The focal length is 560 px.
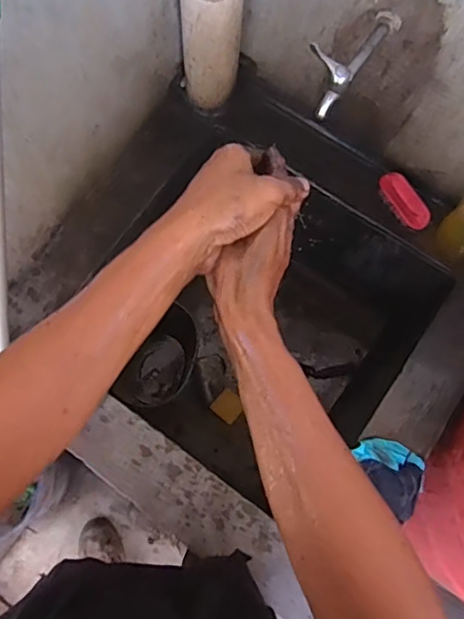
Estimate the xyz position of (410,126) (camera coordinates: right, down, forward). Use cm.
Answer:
(32.1, -33.2, 100.7)

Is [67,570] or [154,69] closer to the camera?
[67,570]

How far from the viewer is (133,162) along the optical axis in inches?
47.06

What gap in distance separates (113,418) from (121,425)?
0.077 ft

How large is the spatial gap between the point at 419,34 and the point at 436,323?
70.5cm

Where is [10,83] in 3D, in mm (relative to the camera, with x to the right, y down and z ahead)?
(-297, -303, 714)

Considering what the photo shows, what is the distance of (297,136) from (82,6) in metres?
0.58

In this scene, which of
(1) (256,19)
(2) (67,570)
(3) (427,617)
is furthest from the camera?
(1) (256,19)

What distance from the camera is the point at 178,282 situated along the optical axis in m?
0.41

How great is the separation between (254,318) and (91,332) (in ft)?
0.41

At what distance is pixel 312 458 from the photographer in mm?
385

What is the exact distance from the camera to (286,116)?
3.918 ft

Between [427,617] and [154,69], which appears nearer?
[427,617]

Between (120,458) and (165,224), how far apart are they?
2.361 feet

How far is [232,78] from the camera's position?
1.09m

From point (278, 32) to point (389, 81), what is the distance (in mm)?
226

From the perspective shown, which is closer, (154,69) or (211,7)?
(211,7)

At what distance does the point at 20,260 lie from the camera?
1006mm

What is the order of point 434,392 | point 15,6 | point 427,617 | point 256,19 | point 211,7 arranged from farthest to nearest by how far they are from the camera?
point 434,392
point 256,19
point 211,7
point 15,6
point 427,617

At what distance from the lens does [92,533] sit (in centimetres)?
138.3

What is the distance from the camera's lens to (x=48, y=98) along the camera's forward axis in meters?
0.81

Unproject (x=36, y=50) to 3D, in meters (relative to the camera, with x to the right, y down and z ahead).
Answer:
(-0.264, -0.349, 0.718)

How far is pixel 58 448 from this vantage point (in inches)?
14.66
